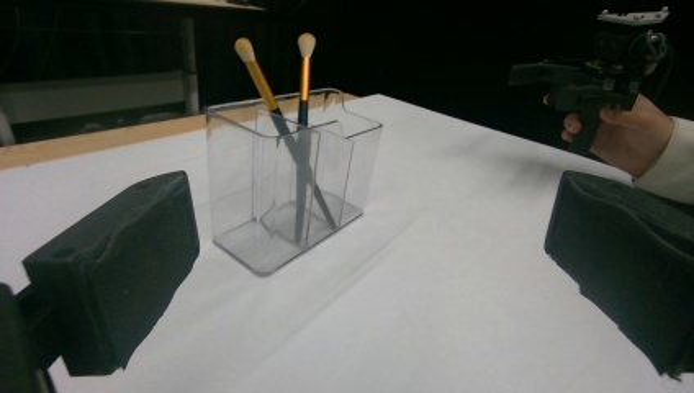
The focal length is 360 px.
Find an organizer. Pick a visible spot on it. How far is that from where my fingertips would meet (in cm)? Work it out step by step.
Where the fingertips would meet: pixel (362, 181), depth ≈ 10.8 cm
Organizer: pixel (290, 167), depth ≈ 21.5 cm
Ahead = object depth - fingertip depth = 21.5 - 10.8 = 10.7 cm
Right of the fingertips ≈ -3.9 cm
Down from the fingertips ≈ -1.3 cm
Distance = √(ahead² + right² + down²) = √(10.7² + (-3.9)² + (-1.3)²) = 11.5 cm
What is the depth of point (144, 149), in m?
0.383
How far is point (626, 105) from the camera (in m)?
0.366
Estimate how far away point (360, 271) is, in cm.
26.3
